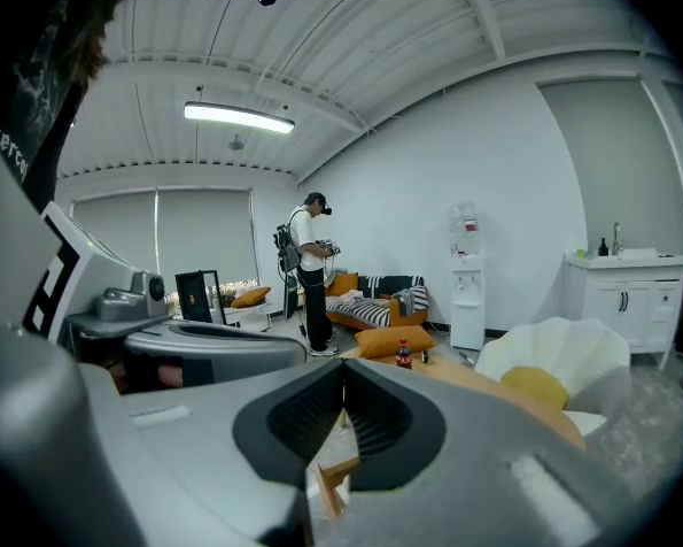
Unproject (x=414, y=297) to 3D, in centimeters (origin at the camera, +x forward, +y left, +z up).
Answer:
(154.9, -69.0, -22.2)

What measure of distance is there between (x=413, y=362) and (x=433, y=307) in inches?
52.33

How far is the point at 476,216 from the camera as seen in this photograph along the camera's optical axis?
3.927 ft

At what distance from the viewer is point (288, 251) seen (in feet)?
4.620

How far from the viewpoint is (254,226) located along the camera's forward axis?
2.967 meters

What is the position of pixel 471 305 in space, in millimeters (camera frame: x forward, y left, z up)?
(1227, -1074, -262)

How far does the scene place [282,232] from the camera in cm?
141.9

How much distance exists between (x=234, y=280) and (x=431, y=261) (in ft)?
10.120

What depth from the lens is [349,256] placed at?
266.4 centimetres

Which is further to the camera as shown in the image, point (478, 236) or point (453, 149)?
point (453, 149)

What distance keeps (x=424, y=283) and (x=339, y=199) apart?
181.9 cm

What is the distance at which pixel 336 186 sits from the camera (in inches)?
104.76

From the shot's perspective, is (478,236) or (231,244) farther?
(231,244)

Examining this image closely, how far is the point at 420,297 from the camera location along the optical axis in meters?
1.607

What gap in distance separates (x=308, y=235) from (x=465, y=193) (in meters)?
1.528

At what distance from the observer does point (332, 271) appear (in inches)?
105.91

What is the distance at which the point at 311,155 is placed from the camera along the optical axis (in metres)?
2.717

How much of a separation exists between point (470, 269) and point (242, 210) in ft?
11.464

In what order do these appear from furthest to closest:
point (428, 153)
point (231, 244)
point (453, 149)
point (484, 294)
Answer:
point (231, 244)
point (428, 153)
point (453, 149)
point (484, 294)

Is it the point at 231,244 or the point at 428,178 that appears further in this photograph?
the point at 231,244

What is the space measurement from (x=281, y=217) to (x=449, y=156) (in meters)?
2.929

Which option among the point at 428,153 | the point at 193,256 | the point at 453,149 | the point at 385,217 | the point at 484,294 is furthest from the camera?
the point at 193,256

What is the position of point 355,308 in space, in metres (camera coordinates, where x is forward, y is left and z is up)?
(1.872, -0.150, -0.384)
